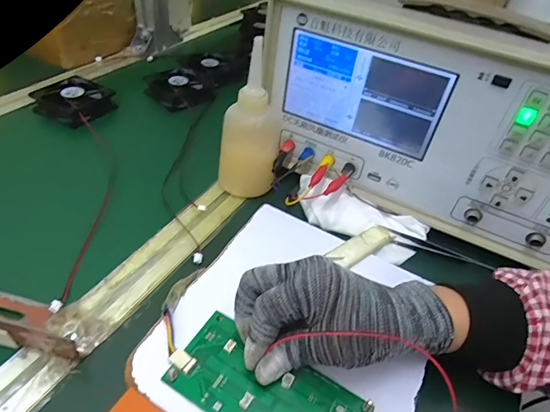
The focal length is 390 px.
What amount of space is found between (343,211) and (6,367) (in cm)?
31.6

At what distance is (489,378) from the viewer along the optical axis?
0.299 meters

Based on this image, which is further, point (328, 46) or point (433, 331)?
point (328, 46)

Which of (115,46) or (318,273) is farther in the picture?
(115,46)

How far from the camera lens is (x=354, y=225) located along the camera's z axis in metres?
0.410

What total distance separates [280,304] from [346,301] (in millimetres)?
43

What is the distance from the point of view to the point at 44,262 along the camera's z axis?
20.89 inches

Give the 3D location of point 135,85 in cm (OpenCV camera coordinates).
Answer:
(-22.3, -19.2, 62.8)

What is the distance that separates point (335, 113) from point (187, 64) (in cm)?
33.5

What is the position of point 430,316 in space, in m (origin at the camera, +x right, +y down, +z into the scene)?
(0.106, 0.076, 0.268)

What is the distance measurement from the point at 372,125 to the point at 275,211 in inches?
5.19

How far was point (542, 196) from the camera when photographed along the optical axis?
1.162 ft

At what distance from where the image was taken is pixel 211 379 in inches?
10.76

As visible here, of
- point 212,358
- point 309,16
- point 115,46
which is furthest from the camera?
point 115,46

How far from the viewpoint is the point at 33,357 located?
0.945ft

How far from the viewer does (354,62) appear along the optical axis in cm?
37.1

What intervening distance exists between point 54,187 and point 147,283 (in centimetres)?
29.4

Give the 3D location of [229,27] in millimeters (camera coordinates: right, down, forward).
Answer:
(-96, -381, 839)

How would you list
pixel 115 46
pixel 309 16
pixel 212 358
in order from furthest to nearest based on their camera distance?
1. pixel 115 46
2. pixel 309 16
3. pixel 212 358

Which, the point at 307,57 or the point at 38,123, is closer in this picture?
the point at 307,57

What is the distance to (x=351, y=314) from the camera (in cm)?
25.1

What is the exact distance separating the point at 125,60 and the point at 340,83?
0.439 metres

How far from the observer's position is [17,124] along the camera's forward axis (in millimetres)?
520
